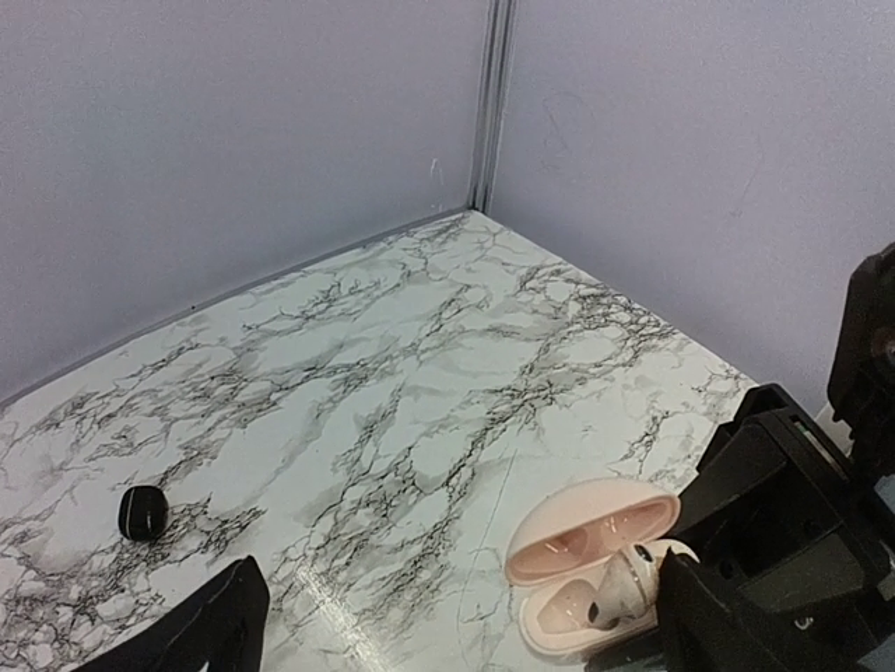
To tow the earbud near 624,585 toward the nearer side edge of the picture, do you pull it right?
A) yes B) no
A
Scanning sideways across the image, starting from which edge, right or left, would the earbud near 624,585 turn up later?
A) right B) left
B
